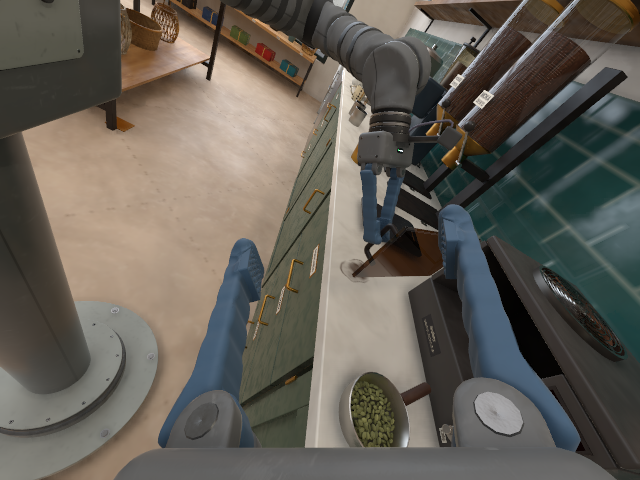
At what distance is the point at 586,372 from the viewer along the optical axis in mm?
305

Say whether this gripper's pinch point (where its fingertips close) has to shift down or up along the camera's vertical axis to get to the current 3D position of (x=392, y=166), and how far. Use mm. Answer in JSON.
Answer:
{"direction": "up", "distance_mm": 125}

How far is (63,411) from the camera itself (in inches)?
28.56

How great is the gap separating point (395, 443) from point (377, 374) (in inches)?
3.60

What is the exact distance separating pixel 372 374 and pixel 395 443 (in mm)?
94

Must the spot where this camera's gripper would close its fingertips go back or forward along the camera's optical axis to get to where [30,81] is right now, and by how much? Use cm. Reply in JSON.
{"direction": "forward", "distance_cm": 5.3}

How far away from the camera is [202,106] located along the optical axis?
7.816ft

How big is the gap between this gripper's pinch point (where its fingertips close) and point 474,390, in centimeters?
12.2

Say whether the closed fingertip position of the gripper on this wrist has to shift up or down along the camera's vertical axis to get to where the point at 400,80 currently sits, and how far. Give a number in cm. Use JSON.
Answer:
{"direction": "up", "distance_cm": 22.4}

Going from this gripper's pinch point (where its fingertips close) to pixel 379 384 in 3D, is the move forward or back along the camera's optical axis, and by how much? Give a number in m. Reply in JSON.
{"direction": "forward", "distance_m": 0.232}

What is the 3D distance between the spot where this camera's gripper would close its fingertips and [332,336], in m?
0.31

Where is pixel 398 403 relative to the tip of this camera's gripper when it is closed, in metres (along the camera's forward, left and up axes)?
(0.217, -0.108, -0.259)

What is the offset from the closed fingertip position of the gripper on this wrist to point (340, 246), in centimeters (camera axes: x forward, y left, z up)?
(43.7, -3.4, -1.5)

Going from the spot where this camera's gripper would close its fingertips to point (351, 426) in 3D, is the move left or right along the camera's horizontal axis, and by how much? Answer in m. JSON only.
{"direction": "right", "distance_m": 0.025}

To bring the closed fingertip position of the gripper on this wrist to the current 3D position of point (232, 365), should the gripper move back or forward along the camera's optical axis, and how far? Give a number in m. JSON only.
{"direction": "back", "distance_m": 0.077}

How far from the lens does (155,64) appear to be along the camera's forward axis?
6.585 feet

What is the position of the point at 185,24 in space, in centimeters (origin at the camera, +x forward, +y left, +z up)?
(347.6, 189.5, 303.7)

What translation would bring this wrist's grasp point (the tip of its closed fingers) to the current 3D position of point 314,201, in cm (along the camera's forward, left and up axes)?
(91.0, 4.1, 17.1)

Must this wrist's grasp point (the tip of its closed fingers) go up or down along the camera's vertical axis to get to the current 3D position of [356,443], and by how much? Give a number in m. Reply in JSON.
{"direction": "down", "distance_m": 0.268}

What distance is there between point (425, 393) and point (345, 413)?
6.02 inches
